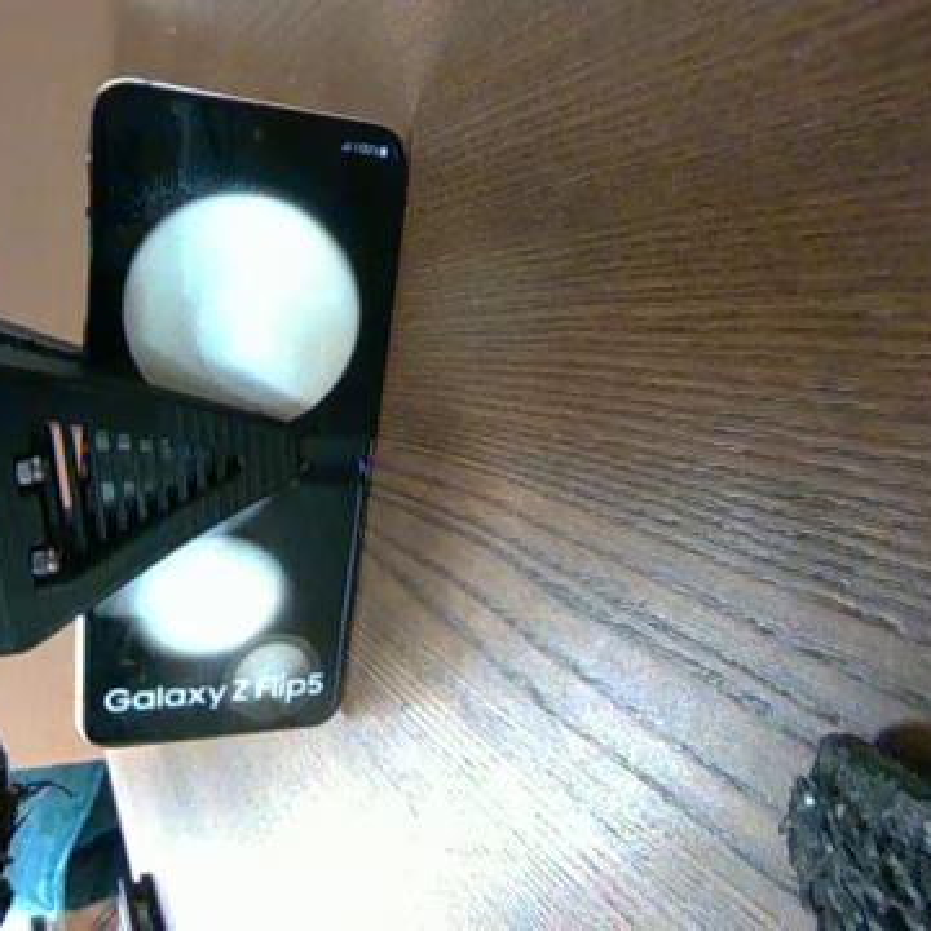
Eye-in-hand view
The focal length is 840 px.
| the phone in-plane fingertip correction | Left by 41 mm, then up by 27 mm. |
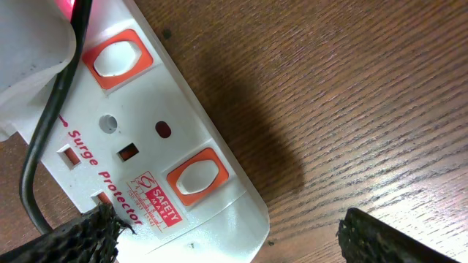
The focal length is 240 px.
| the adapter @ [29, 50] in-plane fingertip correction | Left by 60 mm, then up by 64 mm. |
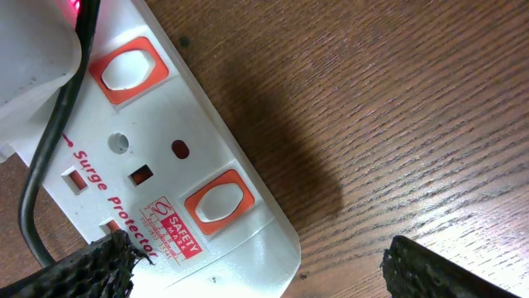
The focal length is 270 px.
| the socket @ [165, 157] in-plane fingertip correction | Left by 35 mm, then up by 28 mm. |
